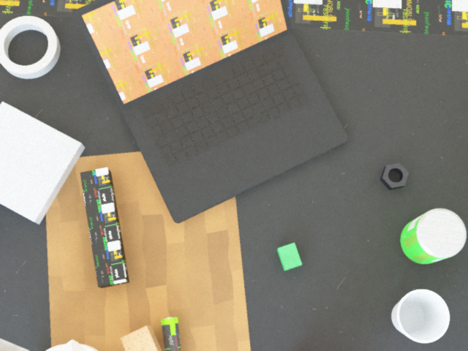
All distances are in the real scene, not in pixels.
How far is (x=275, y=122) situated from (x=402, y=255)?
30.2 centimetres

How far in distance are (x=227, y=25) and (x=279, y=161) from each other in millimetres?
238

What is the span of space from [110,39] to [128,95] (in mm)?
110

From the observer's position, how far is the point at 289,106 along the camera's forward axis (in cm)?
118.6

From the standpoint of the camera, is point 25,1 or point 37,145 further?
point 25,1

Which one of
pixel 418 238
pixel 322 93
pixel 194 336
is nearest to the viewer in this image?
pixel 418 238

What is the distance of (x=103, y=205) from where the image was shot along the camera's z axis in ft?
3.692

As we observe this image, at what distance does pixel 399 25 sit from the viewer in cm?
190.7

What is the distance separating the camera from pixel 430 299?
1.072m

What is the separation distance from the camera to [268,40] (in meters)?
1.208

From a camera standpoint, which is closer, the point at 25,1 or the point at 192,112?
the point at 192,112

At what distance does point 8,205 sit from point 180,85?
34.4cm

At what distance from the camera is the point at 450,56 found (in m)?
1.221

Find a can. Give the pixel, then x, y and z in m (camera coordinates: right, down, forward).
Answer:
(433, 236), at (0.296, 0.090, 1.044)

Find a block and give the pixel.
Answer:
(289,257)

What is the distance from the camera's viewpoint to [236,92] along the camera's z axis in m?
1.191

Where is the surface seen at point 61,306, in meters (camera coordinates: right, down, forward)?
(-0.276, 0.210, 1.127)

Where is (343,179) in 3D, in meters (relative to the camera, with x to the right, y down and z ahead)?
(0.182, 0.007, 1.174)

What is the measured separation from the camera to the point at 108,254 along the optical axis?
43.66 inches
